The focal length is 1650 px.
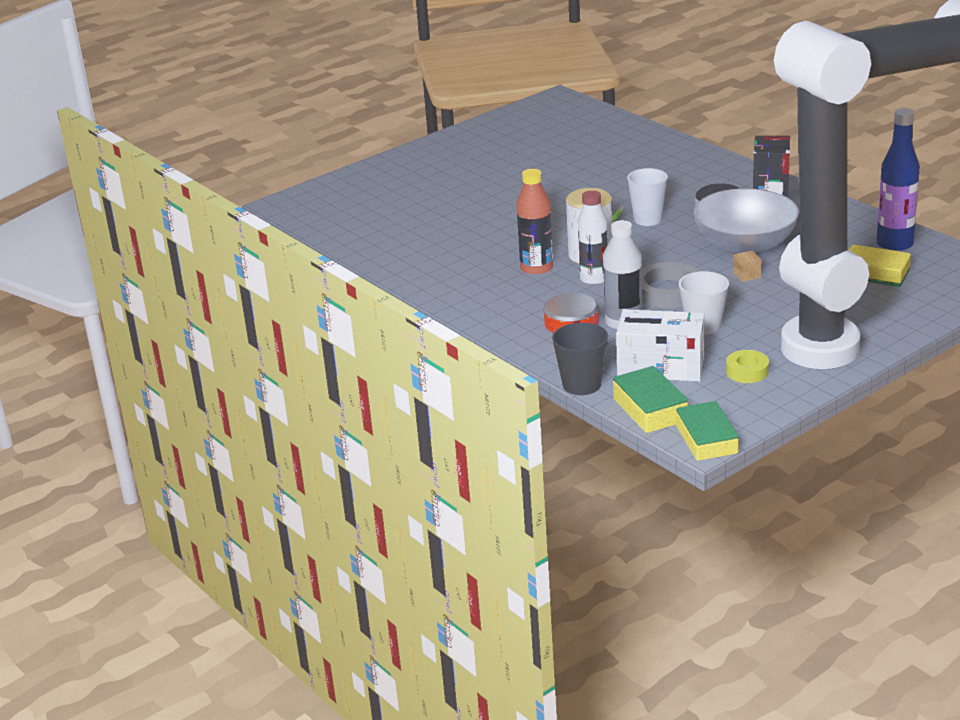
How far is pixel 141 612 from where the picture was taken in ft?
9.829

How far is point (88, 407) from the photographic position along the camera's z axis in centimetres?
360.5

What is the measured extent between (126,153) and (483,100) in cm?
137.4

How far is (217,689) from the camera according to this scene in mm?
2808

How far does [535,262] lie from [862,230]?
556mm

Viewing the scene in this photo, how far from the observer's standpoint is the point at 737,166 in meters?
3.008

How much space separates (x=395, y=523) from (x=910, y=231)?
1.004 metres

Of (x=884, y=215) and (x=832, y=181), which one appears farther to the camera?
(x=884, y=215)

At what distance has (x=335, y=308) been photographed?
219.6cm

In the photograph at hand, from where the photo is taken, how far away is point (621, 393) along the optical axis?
234.0 cm

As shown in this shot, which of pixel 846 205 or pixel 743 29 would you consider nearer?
pixel 846 205

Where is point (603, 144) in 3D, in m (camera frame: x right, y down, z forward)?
(0.234, -0.408, 3.129)

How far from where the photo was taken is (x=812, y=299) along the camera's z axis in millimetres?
2374

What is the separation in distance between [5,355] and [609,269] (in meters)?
1.855

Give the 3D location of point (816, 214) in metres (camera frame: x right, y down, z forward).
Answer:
(0.467, -0.202, 2.296)

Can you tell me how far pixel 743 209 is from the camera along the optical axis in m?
2.795

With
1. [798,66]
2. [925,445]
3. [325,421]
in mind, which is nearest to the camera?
[798,66]
